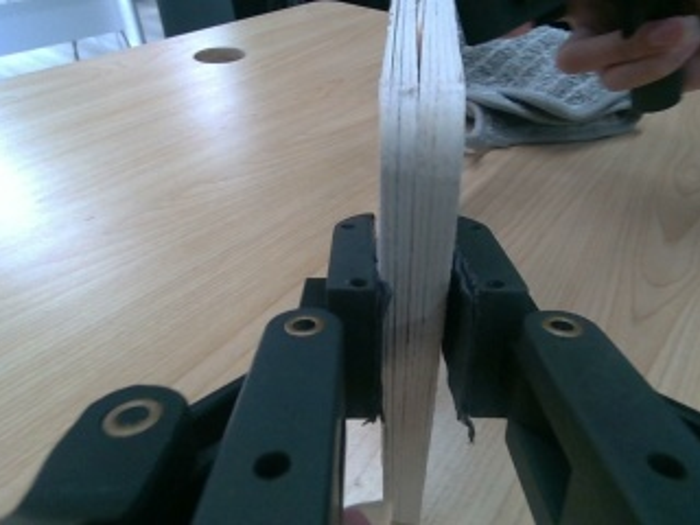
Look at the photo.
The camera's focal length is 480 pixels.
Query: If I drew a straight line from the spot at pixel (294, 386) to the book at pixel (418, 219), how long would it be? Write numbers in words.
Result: three centimetres
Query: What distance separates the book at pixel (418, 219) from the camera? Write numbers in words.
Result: seven centimetres
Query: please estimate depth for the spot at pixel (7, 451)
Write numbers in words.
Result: sixteen centimetres
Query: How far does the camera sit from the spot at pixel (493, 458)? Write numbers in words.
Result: fifteen centimetres
